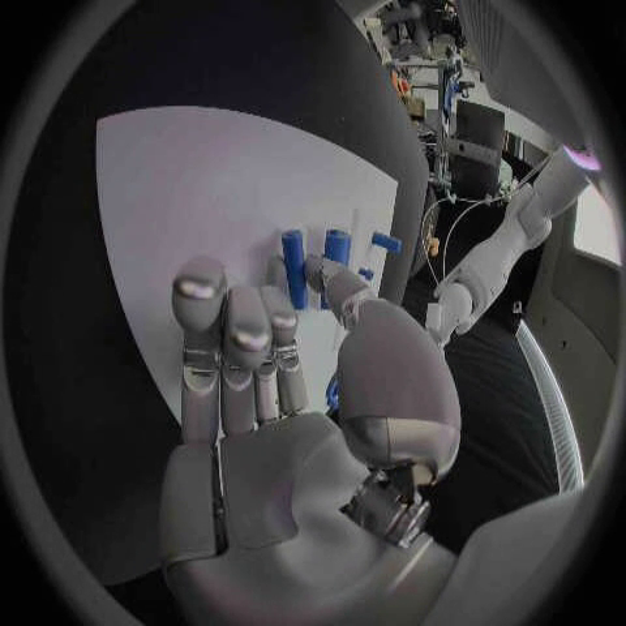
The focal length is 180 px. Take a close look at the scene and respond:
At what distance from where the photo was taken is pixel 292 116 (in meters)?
0.103

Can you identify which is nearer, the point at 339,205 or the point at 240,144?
the point at 240,144

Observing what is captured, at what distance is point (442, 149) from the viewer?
2.314 ft

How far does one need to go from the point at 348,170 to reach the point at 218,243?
15.2cm

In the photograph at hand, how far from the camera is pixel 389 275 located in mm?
412

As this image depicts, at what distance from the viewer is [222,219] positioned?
97 mm

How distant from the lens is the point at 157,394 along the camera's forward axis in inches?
3.65

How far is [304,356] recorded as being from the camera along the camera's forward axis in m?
0.217

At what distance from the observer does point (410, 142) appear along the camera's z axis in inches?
11.05

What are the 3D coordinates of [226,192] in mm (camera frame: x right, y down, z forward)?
(-51, -59, 92)

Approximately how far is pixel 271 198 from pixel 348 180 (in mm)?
104

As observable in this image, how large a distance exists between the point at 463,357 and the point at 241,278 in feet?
6.211

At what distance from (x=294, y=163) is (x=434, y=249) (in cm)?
218.1

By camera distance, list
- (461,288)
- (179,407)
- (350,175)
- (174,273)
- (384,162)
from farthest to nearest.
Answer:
(461,288) → (384,162) → (350,175) → (179,407) → (174,273)

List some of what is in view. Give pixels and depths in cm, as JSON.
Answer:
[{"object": "white plate", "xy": [197, 196], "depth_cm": 8.1}]

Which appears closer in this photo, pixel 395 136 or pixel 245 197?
pixel 245 197

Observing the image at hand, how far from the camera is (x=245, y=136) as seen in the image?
0.285 feet

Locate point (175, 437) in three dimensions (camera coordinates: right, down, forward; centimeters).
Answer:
(-11.5, 8.7, 11.1)
